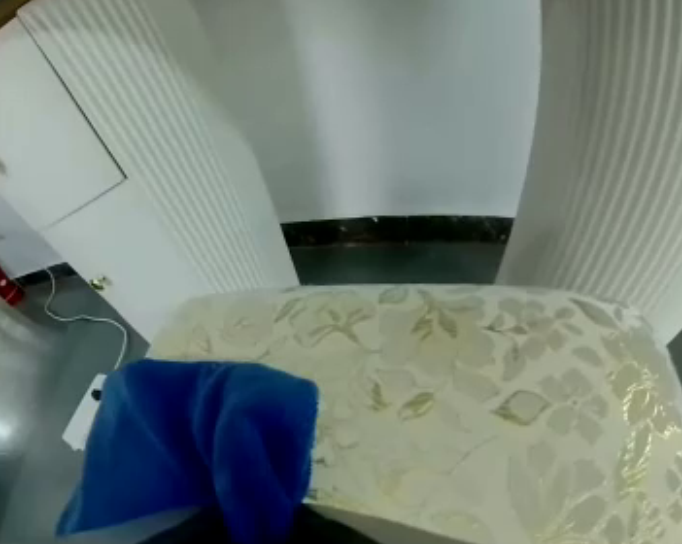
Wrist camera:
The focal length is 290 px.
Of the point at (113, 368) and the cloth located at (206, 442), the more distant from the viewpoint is the point at (113, 368).
